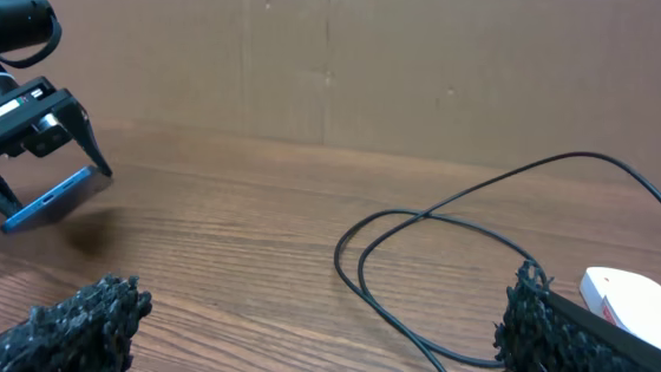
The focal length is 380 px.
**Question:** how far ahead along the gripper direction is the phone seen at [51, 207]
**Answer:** about 0.190 meters

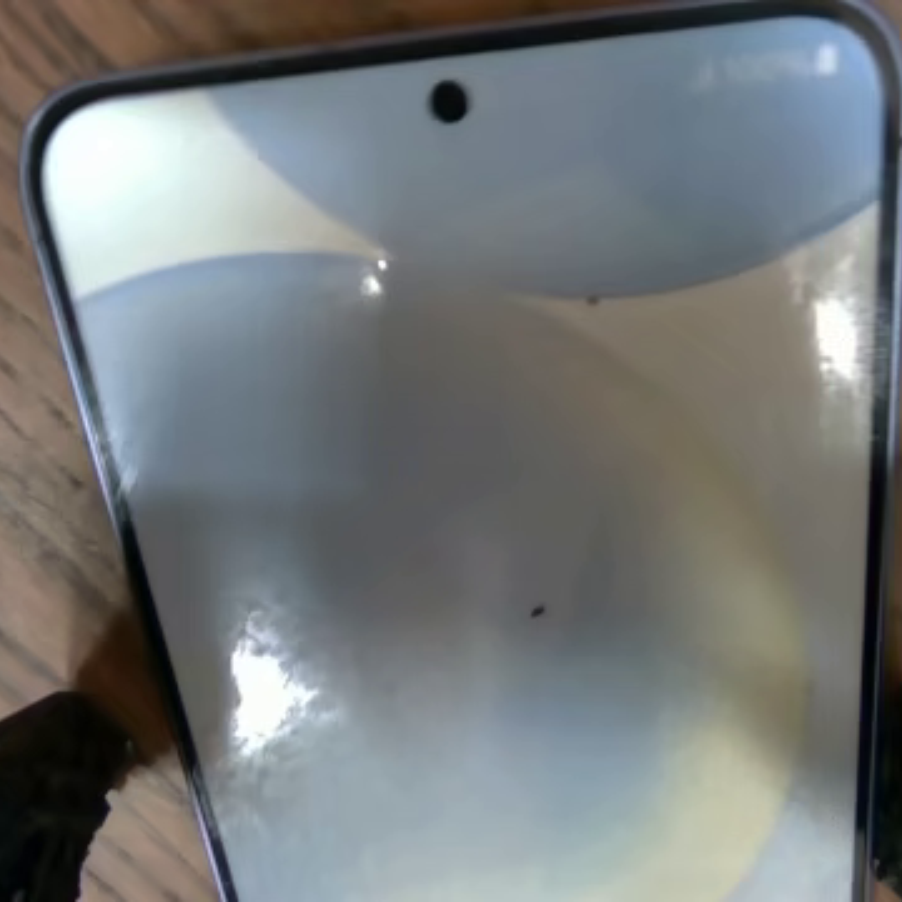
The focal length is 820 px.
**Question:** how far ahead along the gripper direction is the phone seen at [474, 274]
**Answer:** about 0.007 meters

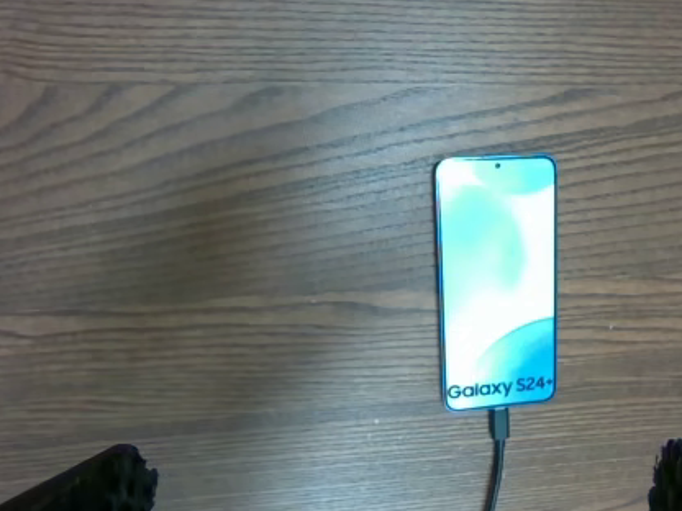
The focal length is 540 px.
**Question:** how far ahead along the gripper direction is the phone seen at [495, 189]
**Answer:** about 0.242 meters

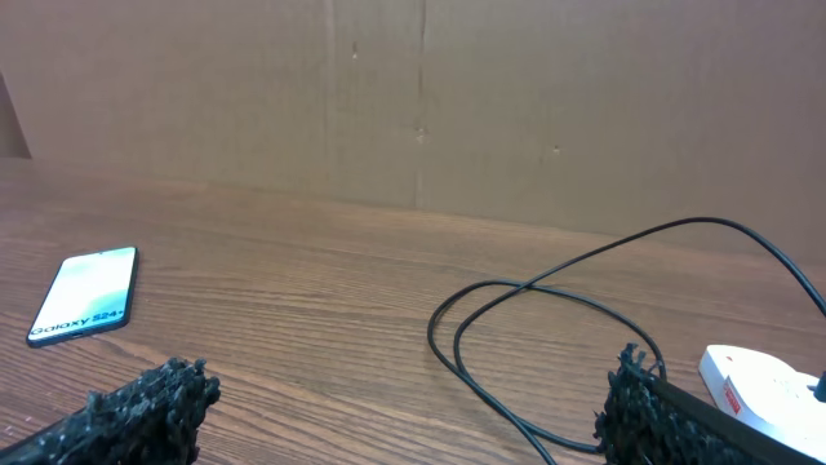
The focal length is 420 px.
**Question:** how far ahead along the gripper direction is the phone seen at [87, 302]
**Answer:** about 0.268 meters

